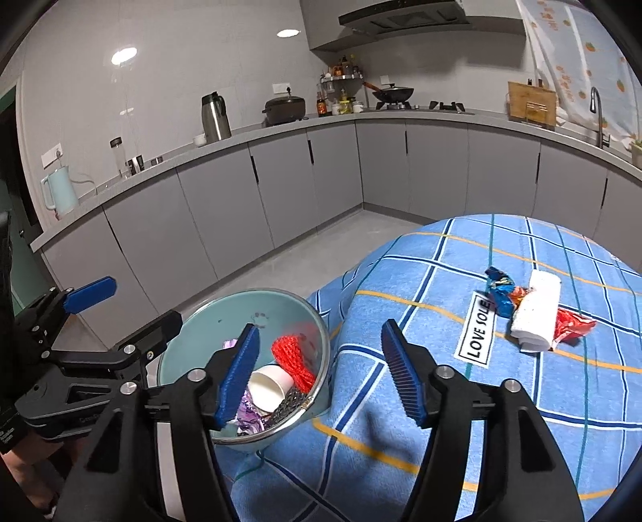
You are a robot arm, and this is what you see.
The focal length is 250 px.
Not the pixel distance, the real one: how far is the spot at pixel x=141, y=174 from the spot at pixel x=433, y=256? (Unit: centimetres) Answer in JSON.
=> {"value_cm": 111.3}
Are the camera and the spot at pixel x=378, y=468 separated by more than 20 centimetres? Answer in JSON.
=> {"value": false}
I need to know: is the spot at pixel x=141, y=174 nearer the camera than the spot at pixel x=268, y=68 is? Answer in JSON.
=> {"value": true}
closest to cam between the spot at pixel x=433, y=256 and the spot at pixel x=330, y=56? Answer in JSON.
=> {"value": "spot at pixel x=433, y=256"}
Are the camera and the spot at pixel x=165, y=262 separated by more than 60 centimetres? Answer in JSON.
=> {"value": true}
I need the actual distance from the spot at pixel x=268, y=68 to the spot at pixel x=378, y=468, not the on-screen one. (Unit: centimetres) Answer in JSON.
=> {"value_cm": 221.2}
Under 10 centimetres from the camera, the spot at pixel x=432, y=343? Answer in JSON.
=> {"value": false}
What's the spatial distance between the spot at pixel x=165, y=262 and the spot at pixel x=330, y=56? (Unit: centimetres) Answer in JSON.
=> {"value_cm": 227.5}
